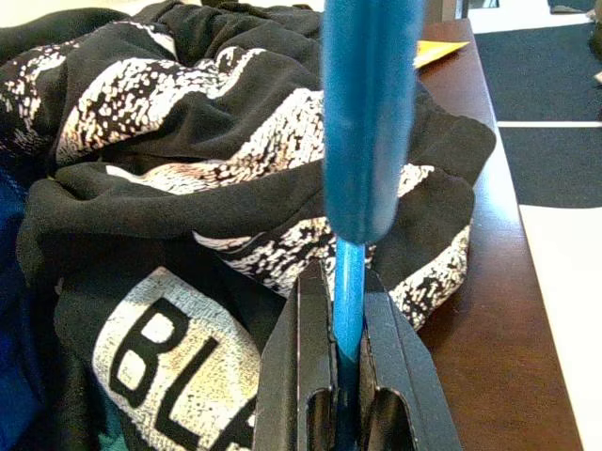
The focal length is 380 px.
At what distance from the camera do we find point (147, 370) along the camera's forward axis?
0.393 ft

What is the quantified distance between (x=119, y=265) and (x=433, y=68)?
0.406m

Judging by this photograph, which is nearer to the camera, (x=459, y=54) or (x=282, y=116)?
(x=282, y=116)

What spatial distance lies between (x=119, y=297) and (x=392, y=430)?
0.336 feet

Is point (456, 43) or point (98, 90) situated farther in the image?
point (456, 43)

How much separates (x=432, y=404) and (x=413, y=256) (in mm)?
112

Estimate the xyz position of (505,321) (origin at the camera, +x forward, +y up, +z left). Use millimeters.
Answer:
(174, -46, -94)

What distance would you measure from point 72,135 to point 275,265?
4.08 inches

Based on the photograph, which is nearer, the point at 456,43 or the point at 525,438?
the point at 525,438

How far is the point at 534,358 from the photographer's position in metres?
0.160

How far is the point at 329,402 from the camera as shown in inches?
2.54

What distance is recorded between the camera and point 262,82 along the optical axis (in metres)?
0.158

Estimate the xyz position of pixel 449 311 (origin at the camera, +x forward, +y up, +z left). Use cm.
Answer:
(18.3, -4.3, -7.1)

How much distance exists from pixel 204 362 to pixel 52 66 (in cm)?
14.3

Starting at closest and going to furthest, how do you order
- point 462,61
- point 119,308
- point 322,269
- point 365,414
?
point 365,414 < point 322,269 < point 119,308 < point 462,61

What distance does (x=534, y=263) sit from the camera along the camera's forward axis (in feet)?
0.645

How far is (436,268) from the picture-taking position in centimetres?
17.1

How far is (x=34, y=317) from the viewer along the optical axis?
16.0 cm

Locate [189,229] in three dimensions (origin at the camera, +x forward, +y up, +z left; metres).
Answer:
(0.116, -0.002, 0.034)

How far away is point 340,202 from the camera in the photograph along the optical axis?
0.054m

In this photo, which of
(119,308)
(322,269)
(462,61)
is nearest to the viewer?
(322,269)

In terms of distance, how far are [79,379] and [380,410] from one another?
13.4 centimetres

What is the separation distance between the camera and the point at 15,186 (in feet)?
0.595
